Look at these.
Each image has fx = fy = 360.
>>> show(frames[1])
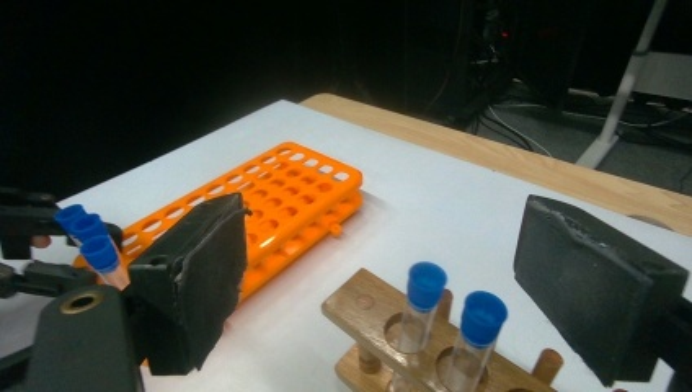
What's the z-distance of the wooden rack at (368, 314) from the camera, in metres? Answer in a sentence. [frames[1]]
Looking through the camera, the wooden rack at (368, 314) is about 0.19 meters away.
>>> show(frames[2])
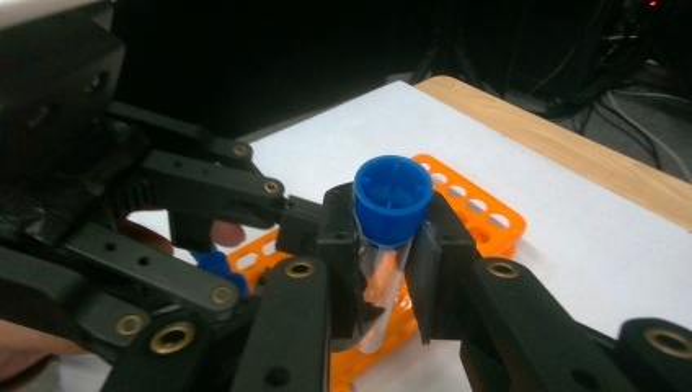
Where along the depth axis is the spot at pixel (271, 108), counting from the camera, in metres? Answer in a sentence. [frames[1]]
The distance from the camera to the spot at pixel (271, 108) is 0.62 meters.
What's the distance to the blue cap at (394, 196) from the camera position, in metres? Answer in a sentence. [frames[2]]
The camera's distance to the blue cap at (394, 196) comes out to 0.08 meters.
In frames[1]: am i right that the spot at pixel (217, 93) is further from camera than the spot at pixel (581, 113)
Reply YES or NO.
NO.
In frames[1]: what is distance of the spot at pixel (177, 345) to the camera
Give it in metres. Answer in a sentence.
The camera sees the spot at pixel (177, 345) at a depth of 0.07 meters.
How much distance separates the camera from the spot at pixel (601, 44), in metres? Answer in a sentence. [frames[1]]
In camera coordinates, the spot at pixel (601, 44) has a depth of 1.71 meters.
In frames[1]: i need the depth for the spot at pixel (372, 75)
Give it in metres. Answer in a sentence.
Along the camera's viewing axis, the spot at pixel (372, 75) is 1.62 meters out.
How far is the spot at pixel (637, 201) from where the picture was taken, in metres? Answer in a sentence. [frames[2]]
Seen from the camera, the spot at pixel (637, 201) lies at a depth of 0.37 meters.
